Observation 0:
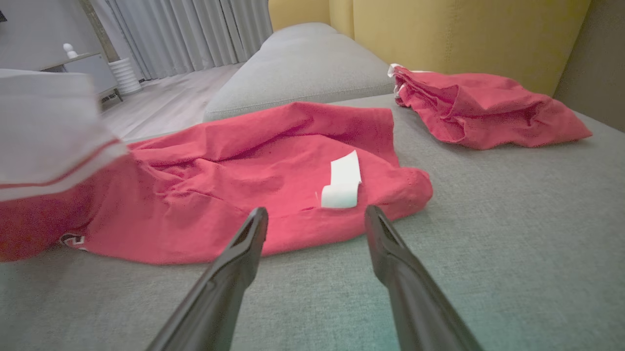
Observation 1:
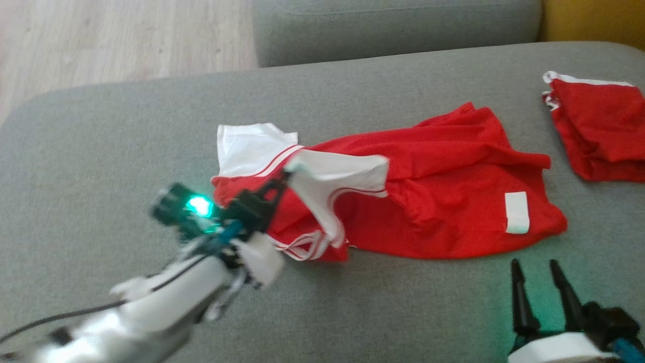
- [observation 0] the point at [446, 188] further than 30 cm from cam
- nope
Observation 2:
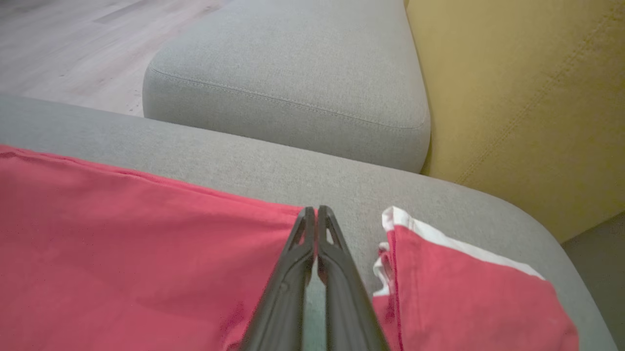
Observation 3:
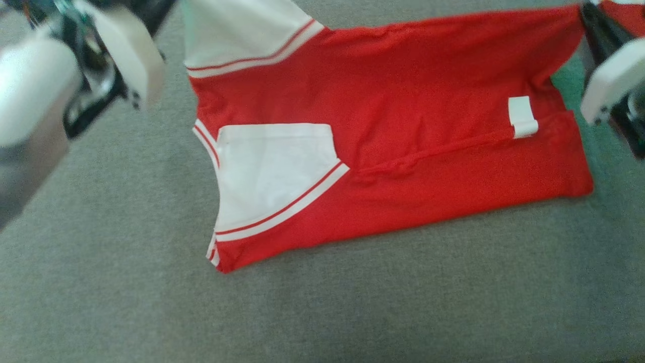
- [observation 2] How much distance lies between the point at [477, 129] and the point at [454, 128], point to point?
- 5.5 cm
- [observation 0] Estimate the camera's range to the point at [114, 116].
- 211.1 cm
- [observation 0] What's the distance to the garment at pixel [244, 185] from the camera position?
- 20.8 cm
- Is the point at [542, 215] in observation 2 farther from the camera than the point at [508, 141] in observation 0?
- yep
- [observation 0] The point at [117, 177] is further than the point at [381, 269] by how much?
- 11.2 cm
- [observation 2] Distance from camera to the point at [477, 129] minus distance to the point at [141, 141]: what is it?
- 10.8 cm
